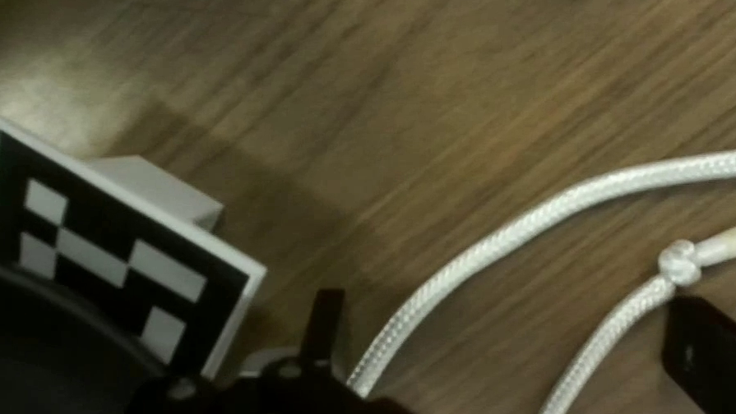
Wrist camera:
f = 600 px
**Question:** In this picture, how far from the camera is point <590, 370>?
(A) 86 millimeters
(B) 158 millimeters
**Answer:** (B) 158 millimeters

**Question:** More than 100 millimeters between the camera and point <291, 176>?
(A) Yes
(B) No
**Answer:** (A) Yes

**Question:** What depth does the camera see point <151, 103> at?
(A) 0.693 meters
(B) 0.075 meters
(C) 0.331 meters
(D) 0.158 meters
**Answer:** (D) 0.158 meters

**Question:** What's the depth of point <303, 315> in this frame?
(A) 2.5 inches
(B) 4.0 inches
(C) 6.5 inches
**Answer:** (C) 6.5 inches

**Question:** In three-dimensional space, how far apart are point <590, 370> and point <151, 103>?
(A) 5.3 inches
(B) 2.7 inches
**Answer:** (A) 5.3 inches

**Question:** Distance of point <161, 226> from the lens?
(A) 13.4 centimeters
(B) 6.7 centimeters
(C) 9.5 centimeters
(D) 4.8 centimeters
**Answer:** (A) 13.4 centimeters

